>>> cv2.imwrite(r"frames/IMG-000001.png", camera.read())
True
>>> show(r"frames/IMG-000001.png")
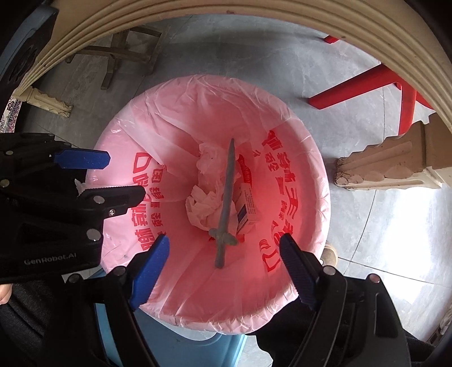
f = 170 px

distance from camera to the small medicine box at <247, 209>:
315 millimetres.
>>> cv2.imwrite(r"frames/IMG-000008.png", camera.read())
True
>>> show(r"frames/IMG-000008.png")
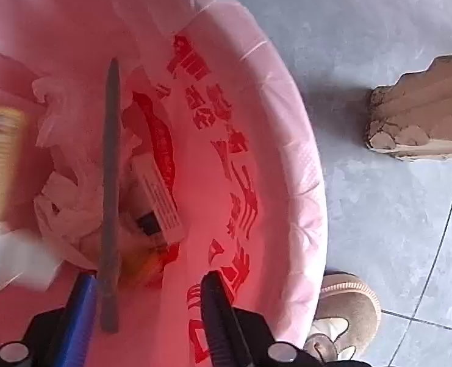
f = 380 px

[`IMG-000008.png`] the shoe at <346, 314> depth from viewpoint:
340 millimetres.
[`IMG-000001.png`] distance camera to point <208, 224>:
322 millimetres.
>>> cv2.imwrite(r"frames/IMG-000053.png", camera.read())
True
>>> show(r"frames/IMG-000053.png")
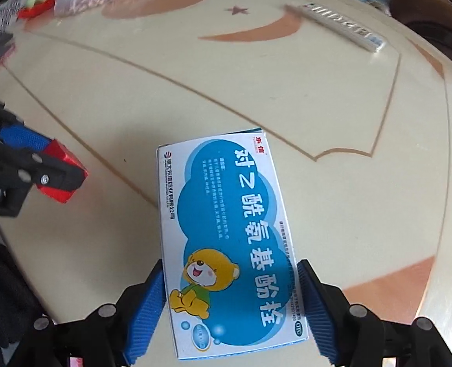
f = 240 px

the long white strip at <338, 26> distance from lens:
276 millimetres.
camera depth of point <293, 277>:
97 millimetres.
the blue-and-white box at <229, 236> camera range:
104 millimetres.
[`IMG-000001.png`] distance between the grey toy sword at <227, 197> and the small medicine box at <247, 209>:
75 millimetres.
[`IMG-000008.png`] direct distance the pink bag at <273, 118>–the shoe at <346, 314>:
286 millimetres.
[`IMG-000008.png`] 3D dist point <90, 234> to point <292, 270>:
216 millimetres.
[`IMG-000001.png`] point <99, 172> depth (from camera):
170 millimetres.
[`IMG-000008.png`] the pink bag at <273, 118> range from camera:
118 millimetres.
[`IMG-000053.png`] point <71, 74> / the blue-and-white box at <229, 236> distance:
284 millimetres.
